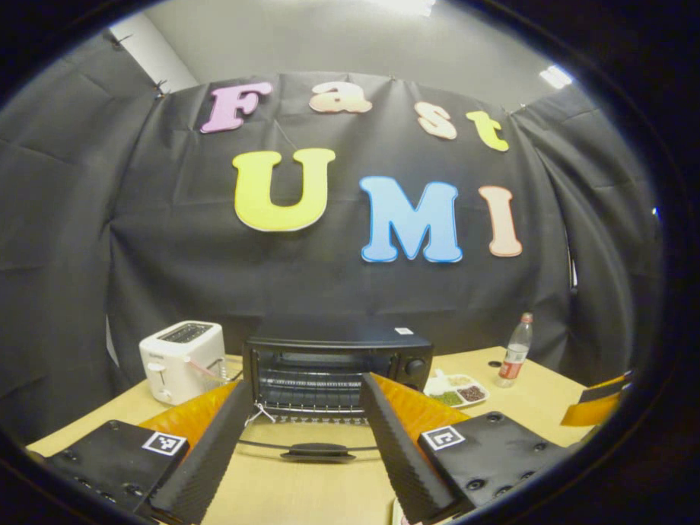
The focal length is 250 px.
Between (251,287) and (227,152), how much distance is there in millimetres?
580

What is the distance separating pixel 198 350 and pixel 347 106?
1106 millimetres

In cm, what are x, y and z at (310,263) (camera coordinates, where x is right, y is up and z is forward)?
(-12.3, -0.4, 74.8)

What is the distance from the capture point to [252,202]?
723mm

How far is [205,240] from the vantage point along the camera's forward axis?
27.05 inches

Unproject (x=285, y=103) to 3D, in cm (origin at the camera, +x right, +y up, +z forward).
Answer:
(-22.5, 78.7, 81.0)

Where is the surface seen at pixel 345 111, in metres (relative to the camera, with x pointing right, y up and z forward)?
(0.024, 0.707, 0.829)

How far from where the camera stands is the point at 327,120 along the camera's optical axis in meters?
0.813

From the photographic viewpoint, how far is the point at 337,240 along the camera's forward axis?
0.766 meters

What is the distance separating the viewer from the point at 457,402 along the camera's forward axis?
0.451 metres

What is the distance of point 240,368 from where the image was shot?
508mm

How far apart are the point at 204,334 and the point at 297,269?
0.361 m

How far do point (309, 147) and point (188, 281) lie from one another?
688 millimetres

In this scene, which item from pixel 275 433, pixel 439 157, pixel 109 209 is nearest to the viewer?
pixel 275 433

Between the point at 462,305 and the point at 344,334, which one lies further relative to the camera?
the point at 462,305

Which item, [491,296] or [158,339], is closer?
[158,339]

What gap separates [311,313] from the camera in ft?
2.429

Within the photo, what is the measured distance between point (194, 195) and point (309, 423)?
0.861 metres

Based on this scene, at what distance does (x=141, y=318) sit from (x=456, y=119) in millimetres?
1665

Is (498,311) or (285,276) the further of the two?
(498,311)

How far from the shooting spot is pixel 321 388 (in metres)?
0.504

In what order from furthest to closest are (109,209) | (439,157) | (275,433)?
(439,157)
(109,209)
(275,433)

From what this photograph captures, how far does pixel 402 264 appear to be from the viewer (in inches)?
30.95
